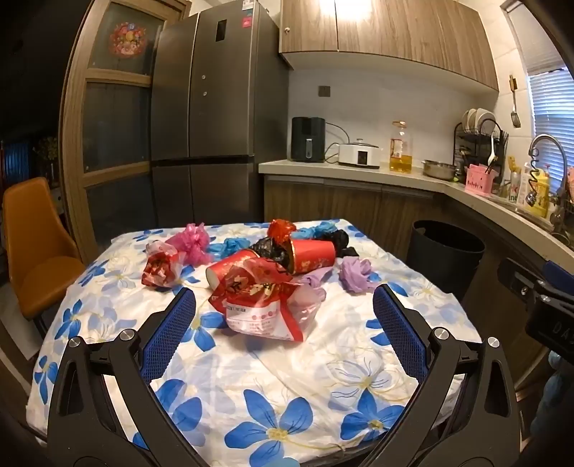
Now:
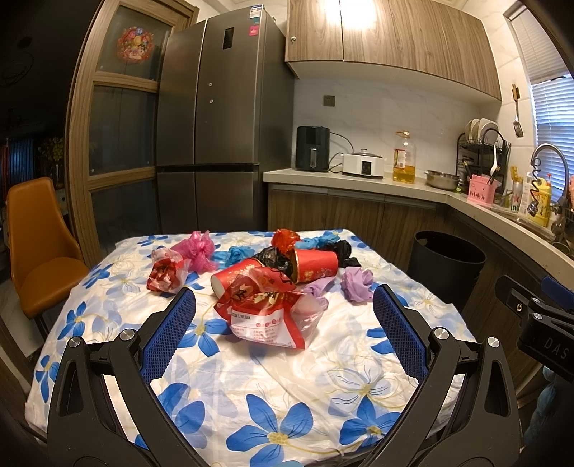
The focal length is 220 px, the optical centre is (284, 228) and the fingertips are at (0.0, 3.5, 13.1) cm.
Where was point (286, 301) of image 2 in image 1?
[282, 293]
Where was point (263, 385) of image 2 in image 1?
[261, 379]
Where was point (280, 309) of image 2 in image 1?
[276, 301]
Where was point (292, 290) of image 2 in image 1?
[288, 281]
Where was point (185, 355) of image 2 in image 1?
[181, 351]
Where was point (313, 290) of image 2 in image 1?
[310, 280]
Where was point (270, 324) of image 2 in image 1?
[266, 316]
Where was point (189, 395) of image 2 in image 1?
[186, 392]
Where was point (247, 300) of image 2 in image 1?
[242, 292]
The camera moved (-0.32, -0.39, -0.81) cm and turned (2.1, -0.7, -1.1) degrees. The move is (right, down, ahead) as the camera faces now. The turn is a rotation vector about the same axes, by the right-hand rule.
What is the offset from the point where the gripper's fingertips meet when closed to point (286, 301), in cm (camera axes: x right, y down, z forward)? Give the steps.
Same point in image 1: (282, 293)
Lens distortion: small
With the camera's turn undone = (282, 293) rotated by (-2.1, 0.7, 1.1) degrees = (283, 302)
Shift in x = 283 - 286 = -3 px, too small to triangulate
Estimated depth ≈ 27.5 cm
Right of the camera ≈ 0.2 cm
Down from the camera ≈ 9.5 cm
Offset = (right, down, depth) - fingertips = (0.2, 9.5, 27.5) - (0.0, 3.5, 13.1) = (0.2, 6.0, 14.4) cm
Is that point where the fingertips would close? no
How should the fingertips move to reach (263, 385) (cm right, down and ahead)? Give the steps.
Same point in image 1: (261, 379)
Lens distortion: too large to triangulate
Estimated depth ≈ 20.9 cm
Right of the camera ≈ -2.4 cm
Down from the camera ≈ 18.4 cm
Offset = (right, down, depth) - fingertips = (-2.4, 18.4, 20.9) - (0.0, 3.5, 13.1) = (-2.4, 14.9, 7.8) cm
Is that point where the fingertips would close? no
